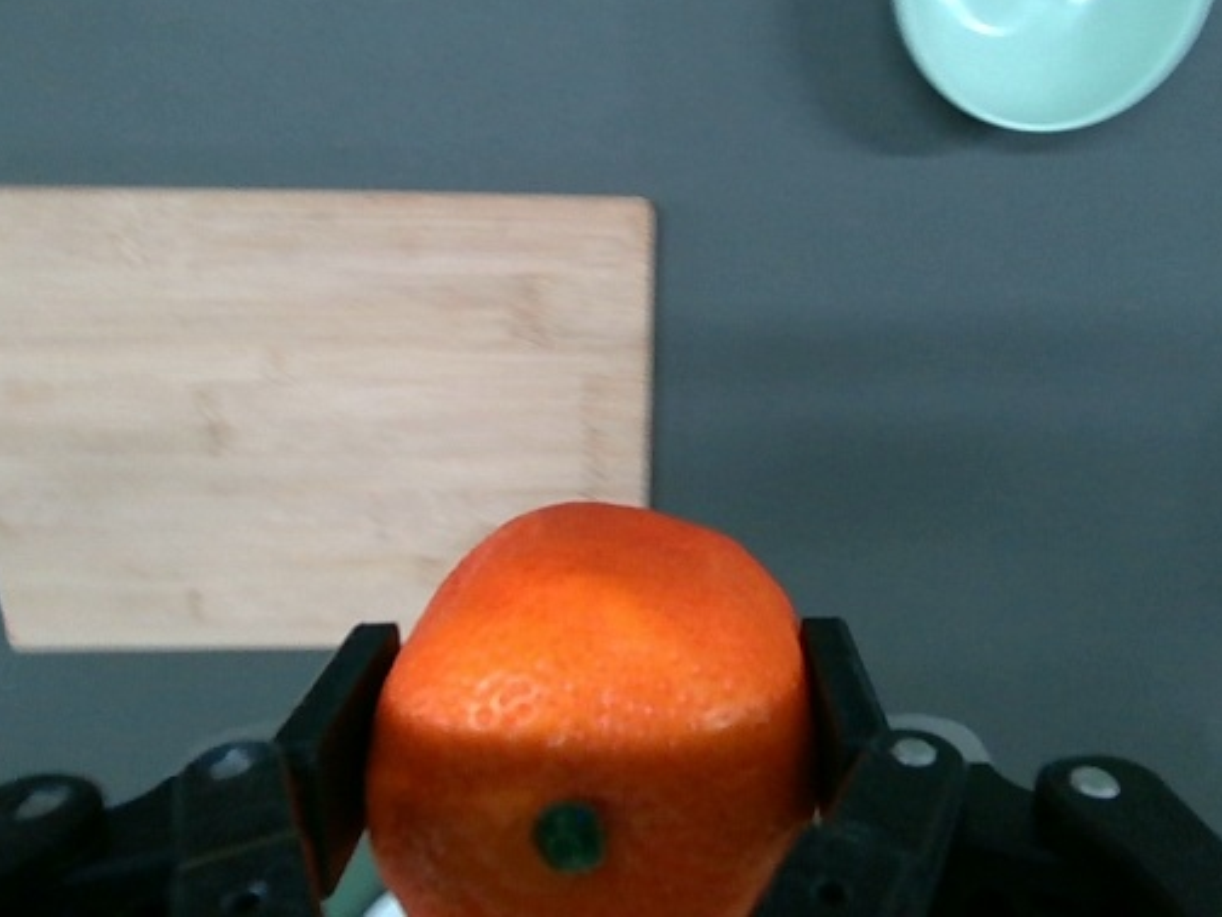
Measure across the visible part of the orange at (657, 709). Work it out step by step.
Actual span: about 5.9 cm
Edges: (379, 709), (808, 709)
Span in pixels = 808 - 379 = 429 px
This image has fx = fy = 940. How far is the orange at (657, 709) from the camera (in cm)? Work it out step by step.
Distance from the camera = focal length * actual span / span in pixels = 940 * 5.9 / 429 = 12.9 cm
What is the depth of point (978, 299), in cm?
47.6
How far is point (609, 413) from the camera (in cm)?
46.8
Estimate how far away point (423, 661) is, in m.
0.128
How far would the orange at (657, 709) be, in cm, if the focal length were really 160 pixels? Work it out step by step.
Distance from the camera = focal length * actual span / span in pixels = 160 * 5.9 / 429 = 2.2 cm
